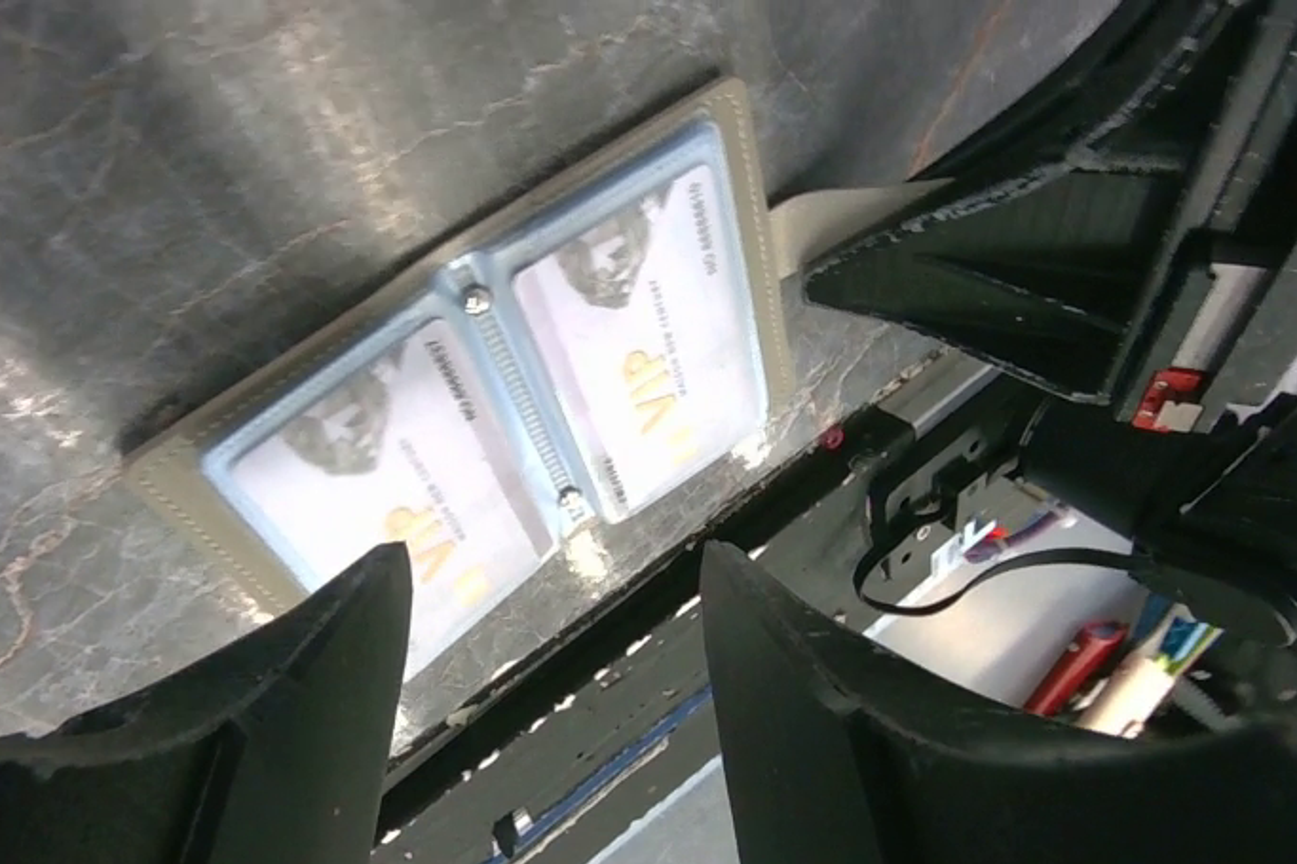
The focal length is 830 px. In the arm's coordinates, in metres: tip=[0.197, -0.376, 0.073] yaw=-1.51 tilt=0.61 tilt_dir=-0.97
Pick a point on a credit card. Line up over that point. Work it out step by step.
Credit card: at (388, 466)
Going straight down, the gripper lands at: (437, 432)
Error right in the picture ≈ -0.012 m
Error up in the picture ≈ -0.005 m
Picture right, in the arm's axes = (cos(yaw), sin(yaw)) = (cos(-1.51), sin(-1.51)) = (0.061, -0.998)
Picture up, in the arm's axes = (-sin(yaw), cos(yaw)) = (0.998, 0.061)
Move = error right × picture right + error up × picture up = -0.012 × (0.061, -0.998) + (-0.005) × (0.998, 0.061) = (-0.006, 0.012) m
Goal = tip + move = (0.197, -0.376) + (-0.006, 0.012) = (0.191, -0.364) m
Length of the move = √((-0.006)² + 0.012²) = 0.013 m
Already lined up (within 0.02 m)? 0.013 < 0.02, so yes
